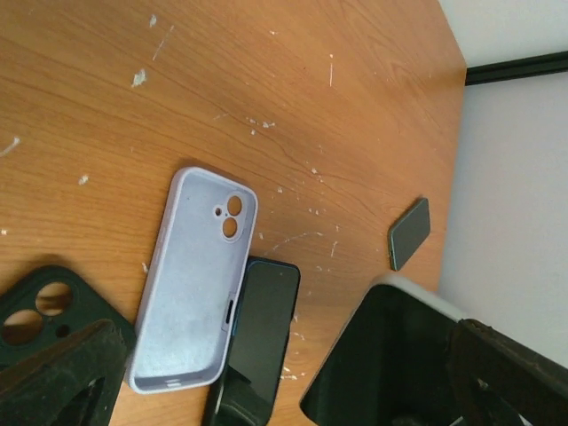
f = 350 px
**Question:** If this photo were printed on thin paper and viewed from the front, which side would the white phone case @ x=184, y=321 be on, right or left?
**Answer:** left

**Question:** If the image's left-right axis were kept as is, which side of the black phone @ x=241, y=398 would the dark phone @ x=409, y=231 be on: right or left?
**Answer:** right

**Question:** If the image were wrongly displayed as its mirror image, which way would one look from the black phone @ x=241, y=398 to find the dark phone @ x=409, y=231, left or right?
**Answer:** left

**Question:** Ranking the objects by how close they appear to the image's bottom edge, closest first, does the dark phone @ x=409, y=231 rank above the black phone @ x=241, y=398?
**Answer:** no

